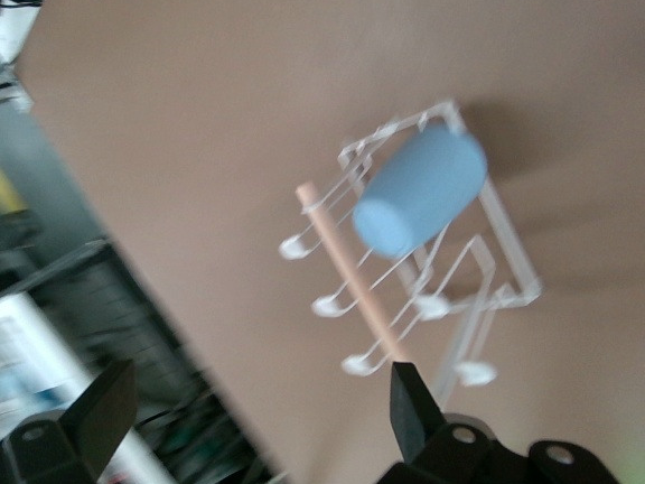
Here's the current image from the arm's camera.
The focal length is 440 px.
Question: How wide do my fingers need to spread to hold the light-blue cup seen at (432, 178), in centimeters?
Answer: 6.8

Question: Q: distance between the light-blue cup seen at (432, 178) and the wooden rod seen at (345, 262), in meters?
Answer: 0.093

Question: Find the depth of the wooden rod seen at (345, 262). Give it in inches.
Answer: 13.6

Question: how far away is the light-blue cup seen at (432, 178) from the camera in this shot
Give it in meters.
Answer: 0.331

